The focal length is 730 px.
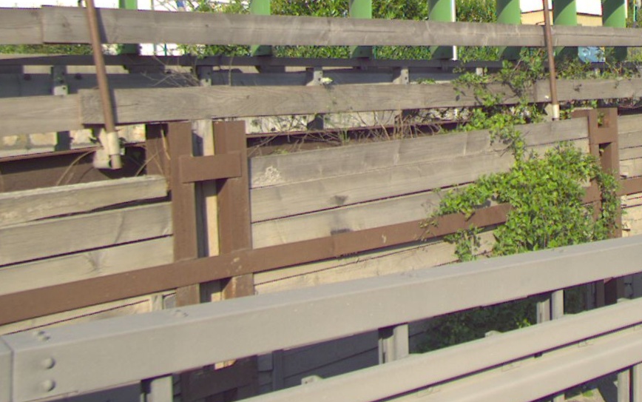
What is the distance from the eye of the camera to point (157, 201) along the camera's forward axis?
3.18 metres

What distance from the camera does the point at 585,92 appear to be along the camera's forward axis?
5.07 metres

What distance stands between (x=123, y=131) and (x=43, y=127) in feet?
1.01

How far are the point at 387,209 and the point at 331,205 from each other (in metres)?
0.36

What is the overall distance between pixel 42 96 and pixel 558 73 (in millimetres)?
3592

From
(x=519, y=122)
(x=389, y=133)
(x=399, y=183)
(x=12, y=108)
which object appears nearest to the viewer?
(x=12, y=108)

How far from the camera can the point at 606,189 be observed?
4837 mm

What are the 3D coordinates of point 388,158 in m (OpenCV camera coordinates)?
(0.36, -0.22, 3.88)

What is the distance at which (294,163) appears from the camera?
140 inches

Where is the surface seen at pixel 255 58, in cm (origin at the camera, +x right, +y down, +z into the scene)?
(-34, -73, 388)

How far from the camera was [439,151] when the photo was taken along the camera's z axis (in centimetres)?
409

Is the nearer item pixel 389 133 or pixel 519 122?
pixel 389 133

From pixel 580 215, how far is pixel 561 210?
0.12 metres

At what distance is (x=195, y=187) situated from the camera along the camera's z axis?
337 centimetres

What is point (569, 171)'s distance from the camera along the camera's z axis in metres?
4.48

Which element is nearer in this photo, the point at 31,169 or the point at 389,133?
the point at 31,169

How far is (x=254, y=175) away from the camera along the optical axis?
344 centimetres

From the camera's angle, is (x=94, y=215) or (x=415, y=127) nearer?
(x=94, y=215)

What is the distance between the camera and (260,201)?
3437mm

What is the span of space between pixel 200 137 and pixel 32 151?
0.68m

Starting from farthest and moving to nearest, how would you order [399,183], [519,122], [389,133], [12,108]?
[519,122] → [389,133] → [399,183] → [12,108]

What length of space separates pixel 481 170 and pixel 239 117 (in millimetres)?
1624

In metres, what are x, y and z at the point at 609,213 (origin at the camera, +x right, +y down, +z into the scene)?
(1.98, 0.09, 4.89)
